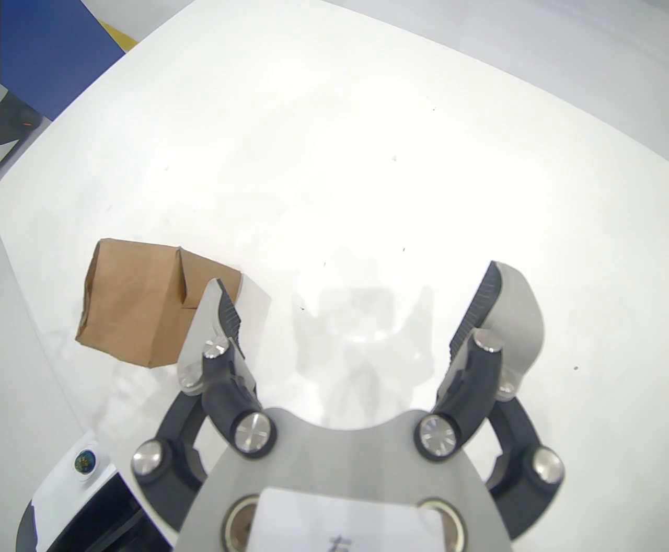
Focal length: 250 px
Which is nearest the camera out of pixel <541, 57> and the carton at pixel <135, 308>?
the carton at pixel <135, 308>
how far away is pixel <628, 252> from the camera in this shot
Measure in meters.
about 0.216 meters
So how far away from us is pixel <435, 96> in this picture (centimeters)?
about 29.0 centimeters
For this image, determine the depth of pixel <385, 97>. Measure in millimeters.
about 298 millimeters
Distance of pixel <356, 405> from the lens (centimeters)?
about 20.6 centimeters
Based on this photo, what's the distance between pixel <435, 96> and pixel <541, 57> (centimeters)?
about 144.0 centimeters
